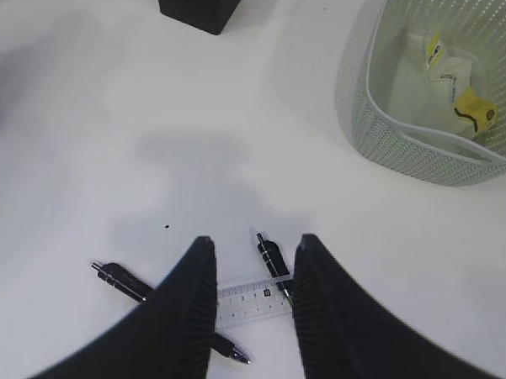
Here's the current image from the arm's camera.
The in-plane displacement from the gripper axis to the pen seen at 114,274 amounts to 10.8 cm to the left and 14.7 cm down.
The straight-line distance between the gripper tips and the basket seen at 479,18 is 43.8 cm.
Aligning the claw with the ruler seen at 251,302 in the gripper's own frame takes 0.1 cm to the right and 16.7 cm down.
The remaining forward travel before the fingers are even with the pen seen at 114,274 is 16.9 cm.
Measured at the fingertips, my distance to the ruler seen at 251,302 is 22.7 cm.
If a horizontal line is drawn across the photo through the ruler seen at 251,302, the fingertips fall above it.
